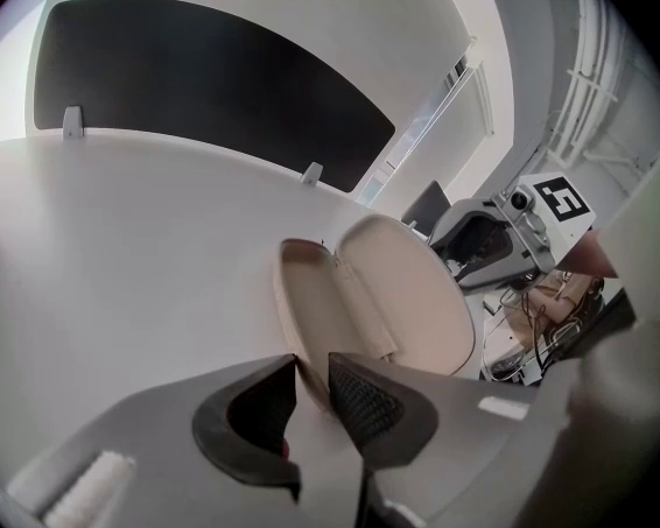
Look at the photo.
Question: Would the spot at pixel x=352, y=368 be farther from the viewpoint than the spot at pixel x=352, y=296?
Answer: No.

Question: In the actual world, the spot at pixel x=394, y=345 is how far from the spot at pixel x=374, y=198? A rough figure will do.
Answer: The real-world distance between the spot at pixel x=394, y=345 and the spot at pixel x=374, y=198 is approximately 0.93 m.

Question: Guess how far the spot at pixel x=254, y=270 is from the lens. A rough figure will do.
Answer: The spot at pixel x=254, y=270 has a depth from the camera of 0.15 m.

